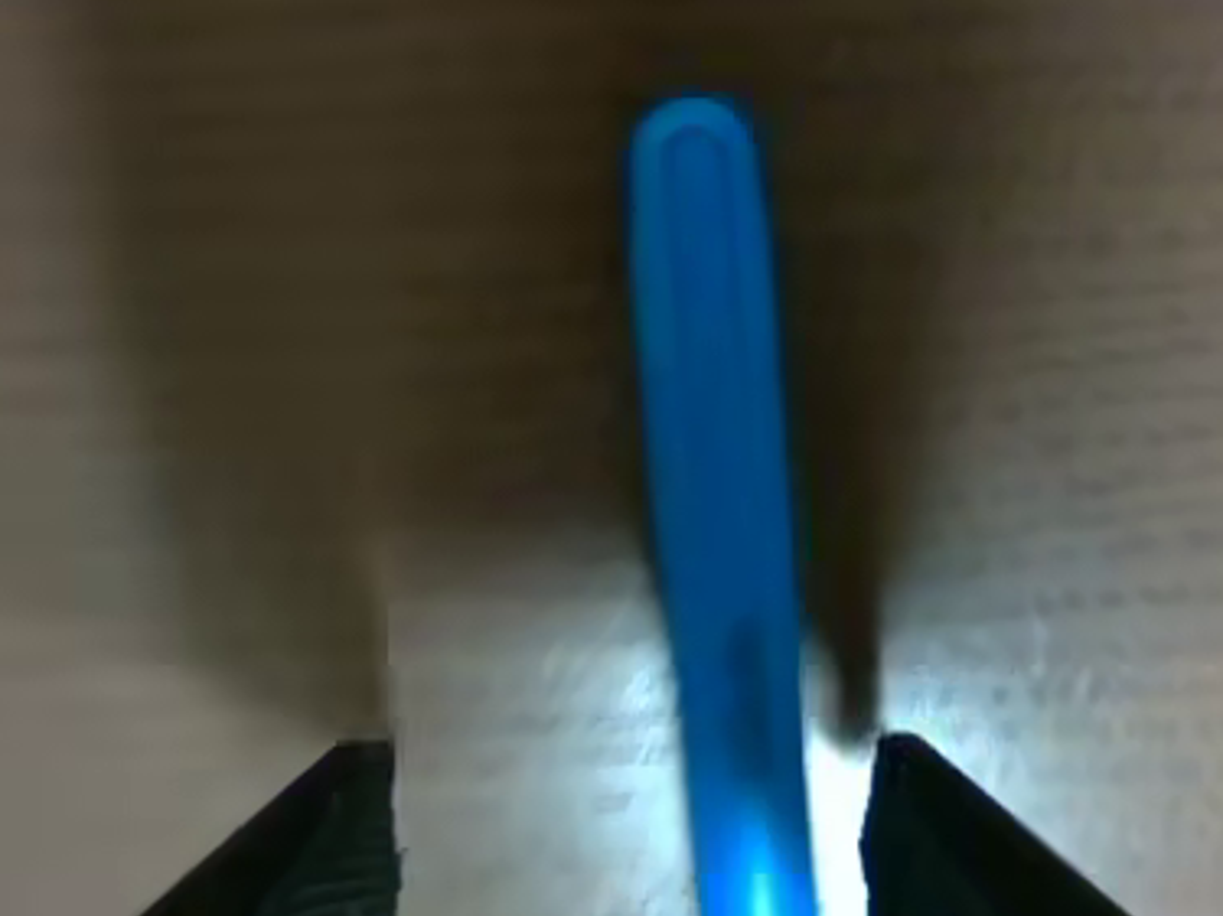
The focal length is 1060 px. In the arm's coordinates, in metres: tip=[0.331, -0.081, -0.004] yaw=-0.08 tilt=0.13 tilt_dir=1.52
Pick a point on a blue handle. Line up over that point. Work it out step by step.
Blue handle: pixel (715, 484)
Where the gripper would land: (593, 743)
Error right in the picture ≈ 0.008 m
Error up in the picture ≈ 0.032 m
Picture right, in the arm's axes = (cos(yaw), sin(yaw)) = (cos(-0.08), sin(-0.08)) = (0.997, -0.080)
Picture up, in the arm's axes = (-sin(yaw), cos(yaw)) = (0.080, 0.997)
Move = error right × picture right + error up × picture up = 0.008 × (0.997, -0.080) + 0.032 × (0.080, 0.997) = (0.011, 0.031) m
Target = tip + move = (0.331, -0.081) + (0.011, 0.031) = (0.342, -0.050) m
Distance to move = √(0.011² + 0.031²) = 0.033 m
Lined up before the move (within 0.02 m)? 0.033 ≥ 0.02, so no
